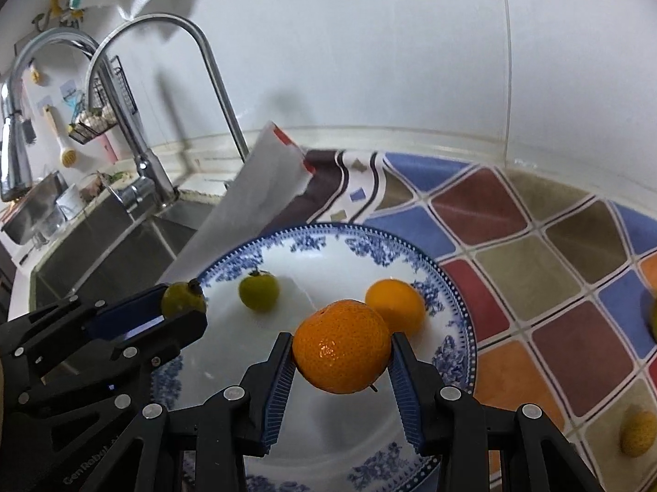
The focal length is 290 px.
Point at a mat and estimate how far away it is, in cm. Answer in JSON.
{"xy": [522, 231], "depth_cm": 20.4}
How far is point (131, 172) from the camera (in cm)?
61.0
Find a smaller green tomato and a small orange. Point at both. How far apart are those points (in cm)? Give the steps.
Smaller green tomato: at (258, 290), depth ~ 18.5 cm
Small orange: at (398, 304), depth ~ 15.2 cm
Gap in the image plane ~ 8.7 cm
Depth gap = 18.5 - 15.2 = 3.3 cm
Straight-line distance = sqrt(gap in the image plane**2 + depth gap**2) = sqrt(8.7**2 + 3.3**2) = 9.3 cm
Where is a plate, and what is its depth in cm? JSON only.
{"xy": [447, 337], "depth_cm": 14.9}
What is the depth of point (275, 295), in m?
0.191
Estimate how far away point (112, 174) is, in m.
0.675
